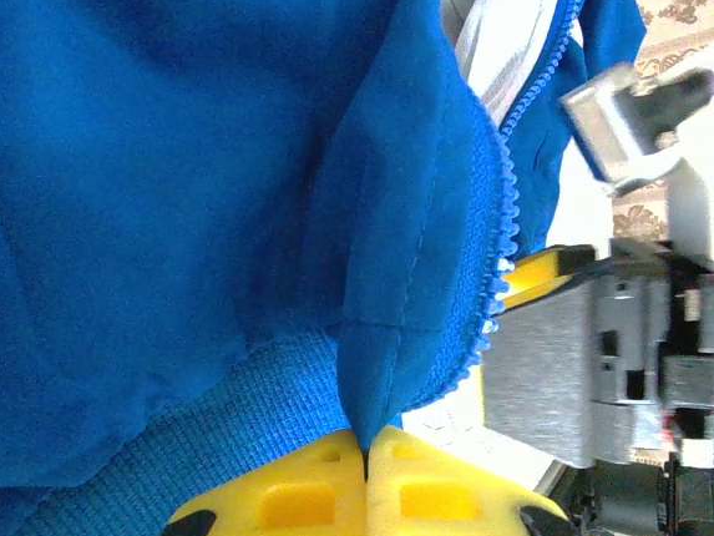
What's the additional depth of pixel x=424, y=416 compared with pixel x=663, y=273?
0.091 m
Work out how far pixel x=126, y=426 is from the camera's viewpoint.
0.105 m
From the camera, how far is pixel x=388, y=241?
0.104 m
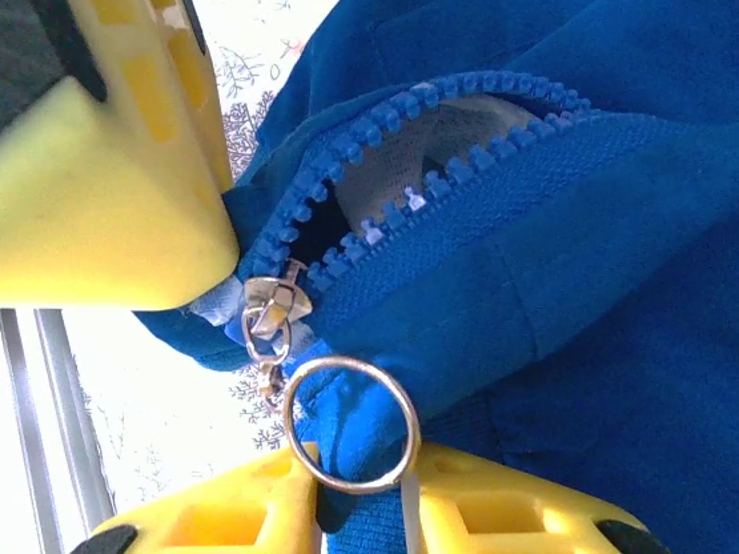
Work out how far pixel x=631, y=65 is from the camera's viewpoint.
0.126 m
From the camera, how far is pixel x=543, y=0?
0.155 m
